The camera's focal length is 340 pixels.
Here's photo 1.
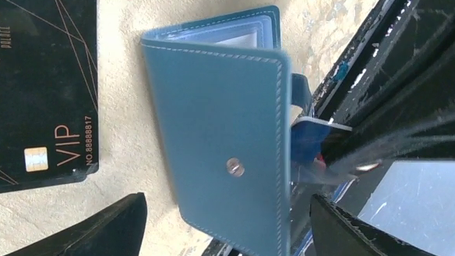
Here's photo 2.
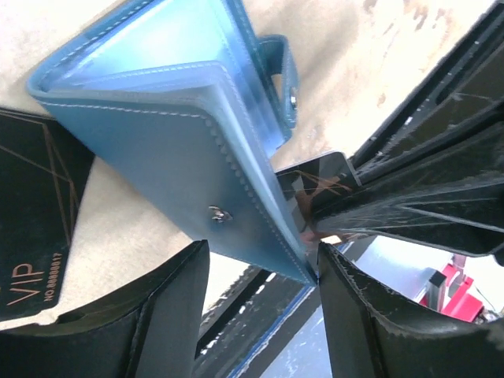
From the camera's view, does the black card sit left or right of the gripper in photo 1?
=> left
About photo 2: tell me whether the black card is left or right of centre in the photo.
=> left
